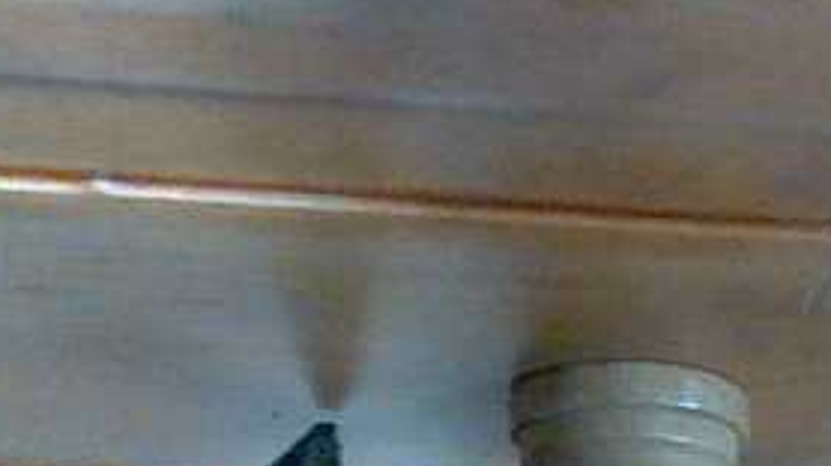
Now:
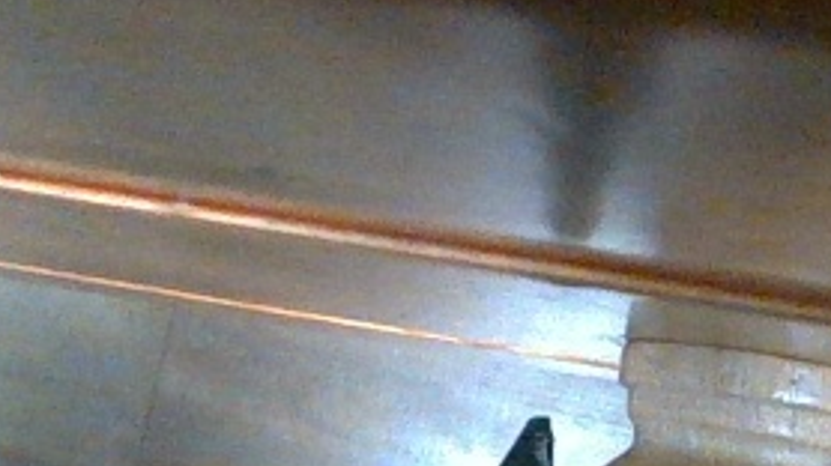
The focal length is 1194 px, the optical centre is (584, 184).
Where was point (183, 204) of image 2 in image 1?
moved
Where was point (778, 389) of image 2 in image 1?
moved
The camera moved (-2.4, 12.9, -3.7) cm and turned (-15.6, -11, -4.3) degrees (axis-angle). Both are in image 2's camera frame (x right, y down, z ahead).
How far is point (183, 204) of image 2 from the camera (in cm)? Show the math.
Same point in image 1: it moved, so can't triangulate
Depth by eye ≈ 7.9 cm
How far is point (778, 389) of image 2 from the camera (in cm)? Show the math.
Same point in image 1: it moved, so can't triangulate
Depth by eye ≈ 8.5 cm
